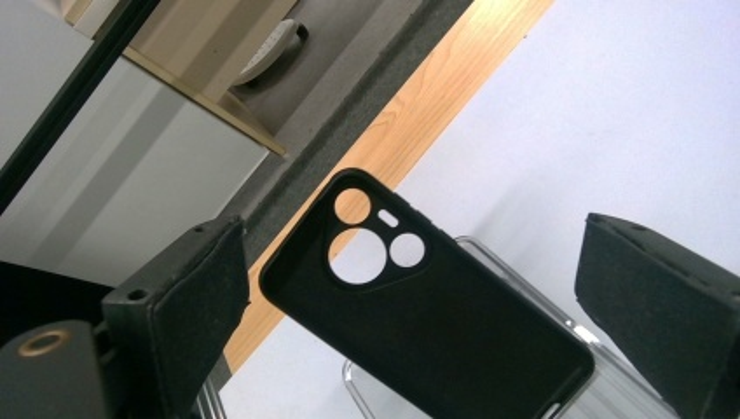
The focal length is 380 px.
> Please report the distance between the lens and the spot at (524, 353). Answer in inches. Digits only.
7.7
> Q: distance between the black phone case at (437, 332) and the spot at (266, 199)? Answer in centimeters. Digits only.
132.9
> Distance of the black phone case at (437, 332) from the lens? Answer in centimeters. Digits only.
19.4
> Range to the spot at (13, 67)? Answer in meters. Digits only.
0.881
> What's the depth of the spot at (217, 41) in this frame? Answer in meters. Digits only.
1.126
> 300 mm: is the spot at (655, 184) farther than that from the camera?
nope
